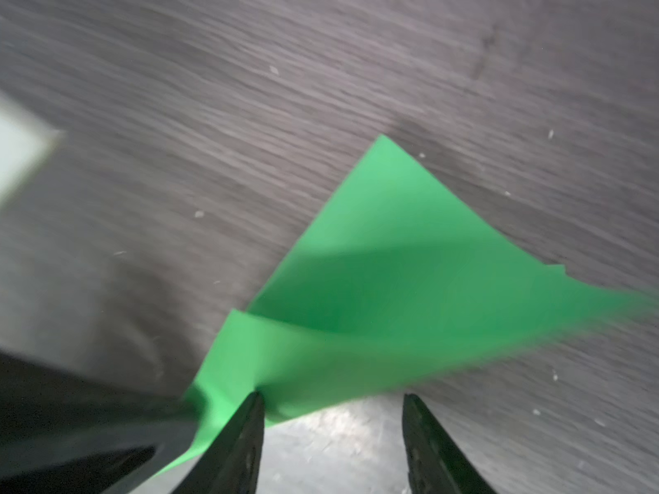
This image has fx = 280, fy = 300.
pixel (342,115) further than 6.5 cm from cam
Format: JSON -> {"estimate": true}
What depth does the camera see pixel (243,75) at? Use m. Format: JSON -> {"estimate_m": 0.11}
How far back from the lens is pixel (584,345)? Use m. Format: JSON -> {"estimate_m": 0.10}
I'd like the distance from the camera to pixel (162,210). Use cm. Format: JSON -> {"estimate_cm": 12}
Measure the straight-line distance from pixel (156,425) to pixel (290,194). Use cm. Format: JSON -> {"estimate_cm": 9}
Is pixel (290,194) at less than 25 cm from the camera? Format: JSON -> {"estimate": true}
